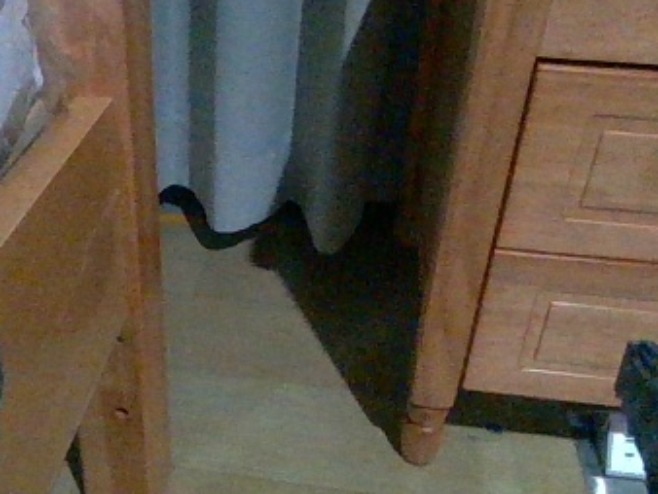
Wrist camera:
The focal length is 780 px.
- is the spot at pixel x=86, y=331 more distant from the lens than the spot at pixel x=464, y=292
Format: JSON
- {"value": false}
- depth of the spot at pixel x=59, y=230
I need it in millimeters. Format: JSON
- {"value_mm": 362}
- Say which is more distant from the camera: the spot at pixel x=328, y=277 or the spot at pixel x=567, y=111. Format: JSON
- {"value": "spot at pixel x=328, y=277"}
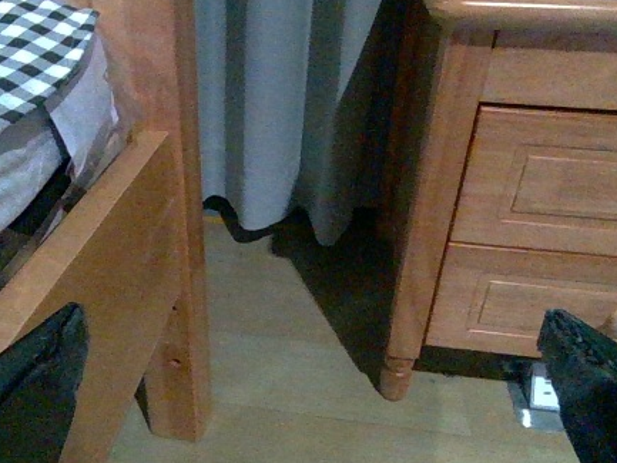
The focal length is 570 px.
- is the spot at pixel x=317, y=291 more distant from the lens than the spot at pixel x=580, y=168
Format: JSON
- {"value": true}
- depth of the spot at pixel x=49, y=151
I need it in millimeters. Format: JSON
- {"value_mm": 311}
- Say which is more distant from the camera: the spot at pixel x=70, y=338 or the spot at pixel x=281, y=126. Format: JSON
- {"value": "spot at pixel x=281, y=126"}
